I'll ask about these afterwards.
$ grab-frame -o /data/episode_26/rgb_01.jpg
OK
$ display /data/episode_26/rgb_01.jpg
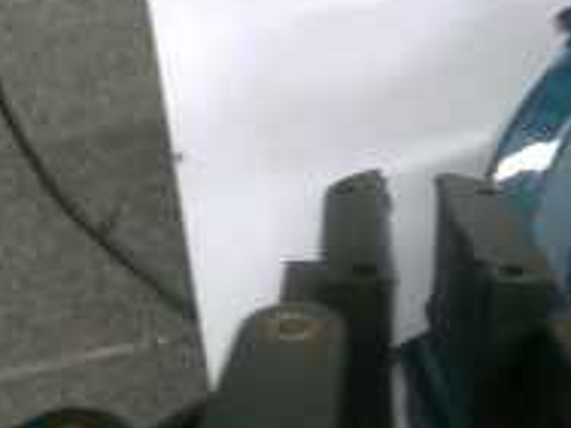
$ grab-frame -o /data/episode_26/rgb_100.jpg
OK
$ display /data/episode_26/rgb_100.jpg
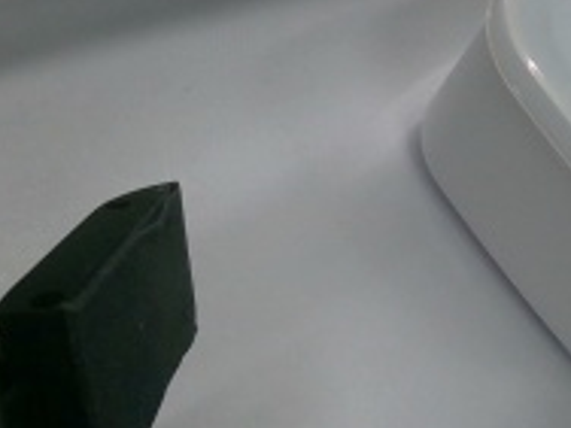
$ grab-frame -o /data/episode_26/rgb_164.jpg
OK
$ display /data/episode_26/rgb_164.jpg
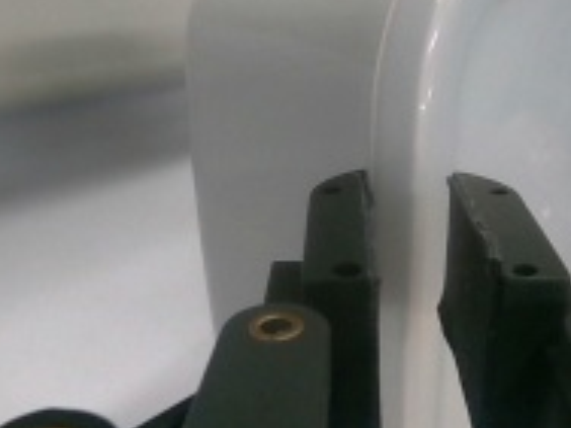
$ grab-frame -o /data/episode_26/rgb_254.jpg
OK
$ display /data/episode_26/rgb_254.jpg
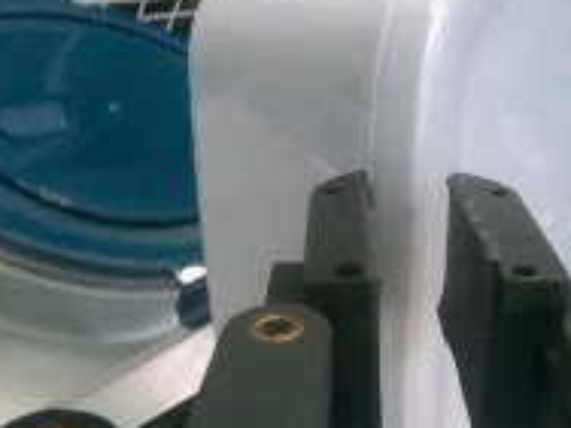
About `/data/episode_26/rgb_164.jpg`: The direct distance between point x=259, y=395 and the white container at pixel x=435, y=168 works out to 64 mm.
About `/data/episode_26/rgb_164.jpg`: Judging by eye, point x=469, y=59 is 120 mm from the camera.
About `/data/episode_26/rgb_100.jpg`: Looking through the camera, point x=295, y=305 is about 180 mm away.
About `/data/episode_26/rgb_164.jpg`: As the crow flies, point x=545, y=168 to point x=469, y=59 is 59 mm.
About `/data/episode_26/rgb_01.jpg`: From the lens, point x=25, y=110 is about 893 mm away.
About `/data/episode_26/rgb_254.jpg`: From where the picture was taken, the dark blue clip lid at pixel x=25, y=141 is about 224 mm away.
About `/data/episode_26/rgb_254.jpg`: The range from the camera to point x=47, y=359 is 247 mm.
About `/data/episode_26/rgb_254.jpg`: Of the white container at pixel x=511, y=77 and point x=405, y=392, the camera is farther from the white container at pixel x=511, y=77.
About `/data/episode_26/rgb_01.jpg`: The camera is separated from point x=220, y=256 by 177 mm.
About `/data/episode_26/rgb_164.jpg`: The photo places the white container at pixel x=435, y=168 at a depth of 114 mm.
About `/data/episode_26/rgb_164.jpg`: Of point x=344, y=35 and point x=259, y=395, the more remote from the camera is point x=344, y=35.
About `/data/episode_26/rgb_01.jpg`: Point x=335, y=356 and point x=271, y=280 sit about 103 mm from each other.
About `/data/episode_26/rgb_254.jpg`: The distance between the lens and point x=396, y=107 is 111 mm.
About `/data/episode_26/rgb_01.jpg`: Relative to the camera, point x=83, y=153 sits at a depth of 879 mm.
